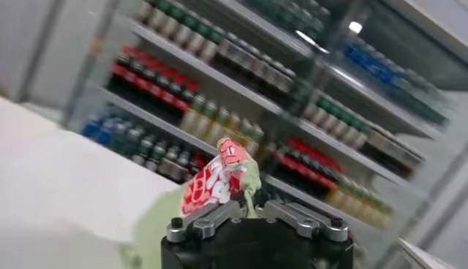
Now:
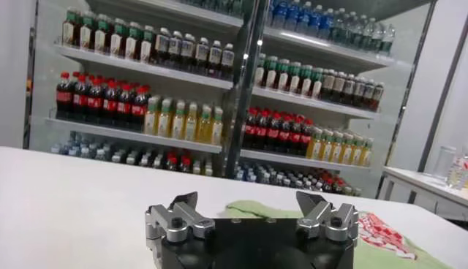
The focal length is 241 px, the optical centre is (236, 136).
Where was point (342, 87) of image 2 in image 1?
[386, 147]
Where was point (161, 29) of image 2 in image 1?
[230, 34]
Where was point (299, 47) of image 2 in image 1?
[354, 93]
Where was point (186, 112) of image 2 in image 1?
[228, 122]
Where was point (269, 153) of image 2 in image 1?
[292, 188]
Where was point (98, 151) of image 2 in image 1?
[131, 131]
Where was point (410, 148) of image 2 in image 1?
[423, 220]
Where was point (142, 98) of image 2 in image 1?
[189, 94]
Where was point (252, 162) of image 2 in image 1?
[269, 187]
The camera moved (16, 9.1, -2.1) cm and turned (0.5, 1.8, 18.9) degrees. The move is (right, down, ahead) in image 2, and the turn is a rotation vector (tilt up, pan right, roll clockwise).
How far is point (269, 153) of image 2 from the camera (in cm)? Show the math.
Match in image 1: (292, 188)
Lens distortion: small
With the camera's turn undone = (292, 188) rotated by (-0.5, -1.8, -18.9) degrees = (298, 170)
Disparity in x = 298 - 269 = 29 px
Pixels from centre = 298 - 236 = 62 px
Depth = (focal length · move right - pixels from centre · move ahead) / disparity = (241 · 16 - 62 · (-2.1)) / 29 = (3856 - (-130.2)) / 29 = 3986.2 / 29 = 137.5 cm
